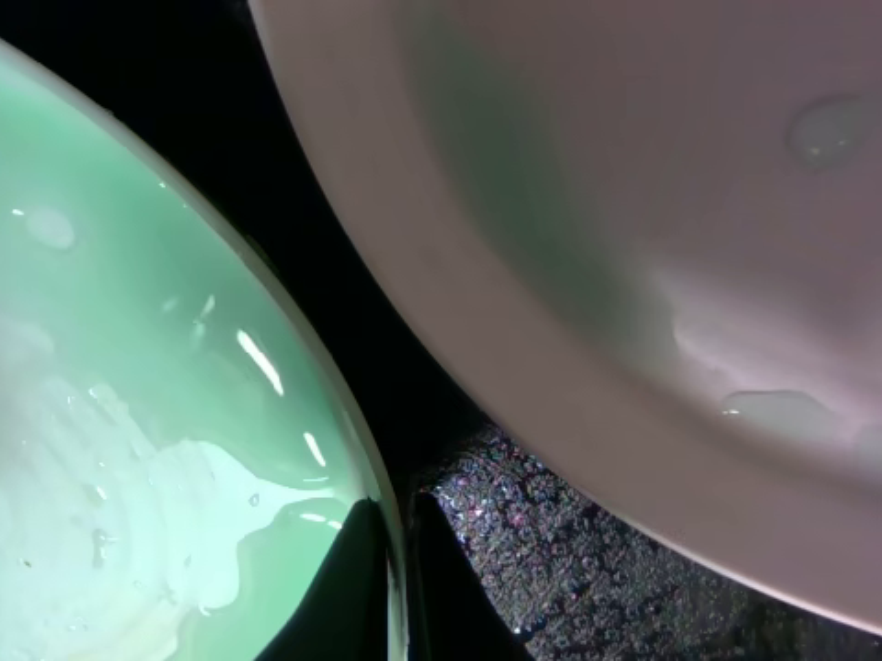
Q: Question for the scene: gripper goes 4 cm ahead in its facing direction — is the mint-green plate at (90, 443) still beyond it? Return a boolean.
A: False
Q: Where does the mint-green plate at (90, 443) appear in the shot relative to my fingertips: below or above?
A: Above
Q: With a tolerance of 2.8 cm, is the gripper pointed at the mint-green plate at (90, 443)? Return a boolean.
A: False
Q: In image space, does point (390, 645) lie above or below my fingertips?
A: Below
